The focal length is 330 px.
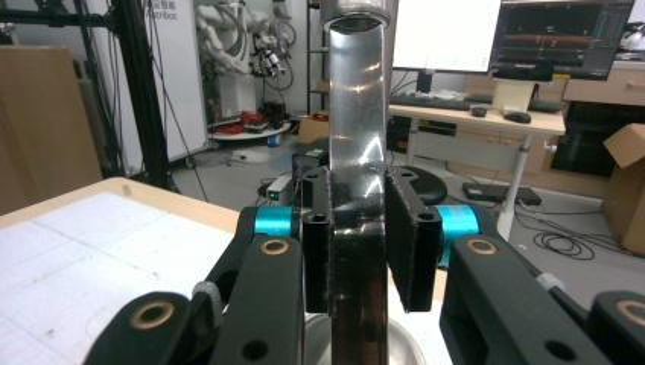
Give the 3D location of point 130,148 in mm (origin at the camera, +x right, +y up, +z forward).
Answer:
(-1062, 186, 1817)

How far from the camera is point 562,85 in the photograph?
6.358ft

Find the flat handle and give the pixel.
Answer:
[353, 114]

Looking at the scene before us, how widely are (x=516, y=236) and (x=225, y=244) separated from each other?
1.62 metres

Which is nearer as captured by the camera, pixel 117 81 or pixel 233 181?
pixel 117 81

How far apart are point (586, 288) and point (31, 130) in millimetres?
2509

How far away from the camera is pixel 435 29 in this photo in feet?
4.93

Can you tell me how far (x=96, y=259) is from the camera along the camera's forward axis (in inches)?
18.59

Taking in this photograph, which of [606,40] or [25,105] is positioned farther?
[25,105]

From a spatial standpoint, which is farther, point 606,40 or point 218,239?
point 606,40

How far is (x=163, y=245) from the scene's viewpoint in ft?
1.66

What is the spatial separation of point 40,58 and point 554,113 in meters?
2.38

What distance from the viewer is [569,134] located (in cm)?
202.8

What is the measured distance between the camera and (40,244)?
505 mm

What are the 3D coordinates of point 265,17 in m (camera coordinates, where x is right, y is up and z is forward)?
(-0.508, 1.467, 2.937)

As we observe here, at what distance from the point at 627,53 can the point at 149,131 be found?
248.0cm

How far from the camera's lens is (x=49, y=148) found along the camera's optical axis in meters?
1.59

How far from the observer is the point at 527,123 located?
1268 millimetres
